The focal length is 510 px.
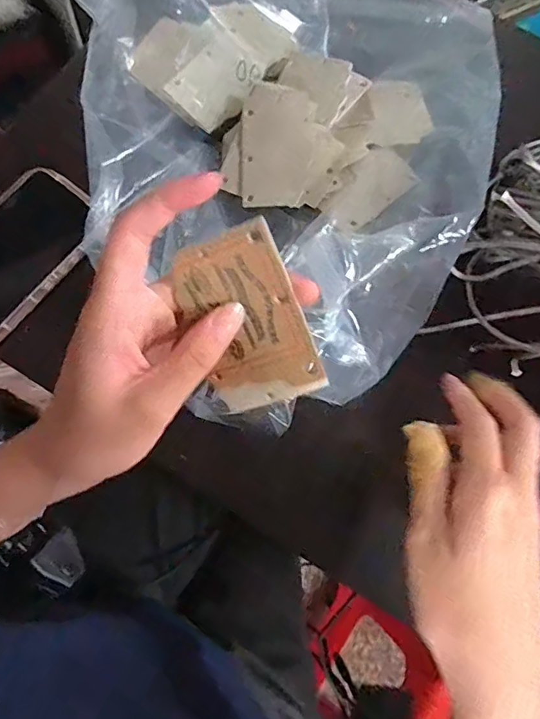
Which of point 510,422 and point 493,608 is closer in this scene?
point 493,608

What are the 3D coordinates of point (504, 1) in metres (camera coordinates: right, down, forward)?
(0.479, -0.736, 1.062)

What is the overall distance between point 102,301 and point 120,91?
287 mm

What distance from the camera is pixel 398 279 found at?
32.9 cm

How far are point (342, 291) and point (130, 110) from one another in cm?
24.8

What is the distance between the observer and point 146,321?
225 mm

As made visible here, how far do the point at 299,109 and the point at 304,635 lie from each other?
45.3cm

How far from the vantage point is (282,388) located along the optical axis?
246 millimetres

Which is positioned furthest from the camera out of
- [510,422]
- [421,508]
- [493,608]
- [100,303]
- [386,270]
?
[386,270]

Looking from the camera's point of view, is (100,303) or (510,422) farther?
(510,422)

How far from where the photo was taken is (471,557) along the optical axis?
239 millimetres

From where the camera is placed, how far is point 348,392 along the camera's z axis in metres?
0.367

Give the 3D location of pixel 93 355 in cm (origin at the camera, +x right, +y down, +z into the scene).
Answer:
(-7.3, -0.2, 20.9)

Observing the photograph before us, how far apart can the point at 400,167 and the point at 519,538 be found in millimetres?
300

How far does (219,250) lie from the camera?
21.6cm

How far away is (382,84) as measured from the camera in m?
0.424

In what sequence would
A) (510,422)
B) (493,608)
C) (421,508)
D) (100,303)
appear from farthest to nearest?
(510,422) > (421,508) > (493,608) > (100,303)

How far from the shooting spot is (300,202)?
0.396 m

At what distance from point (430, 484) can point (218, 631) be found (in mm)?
305

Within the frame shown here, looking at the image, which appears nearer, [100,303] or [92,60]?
[100,303]

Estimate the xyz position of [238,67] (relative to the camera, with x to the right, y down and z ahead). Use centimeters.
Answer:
(-2.6, -23.2, 40.1)

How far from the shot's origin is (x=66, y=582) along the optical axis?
287 millimetres

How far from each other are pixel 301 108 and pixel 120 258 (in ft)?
0.834
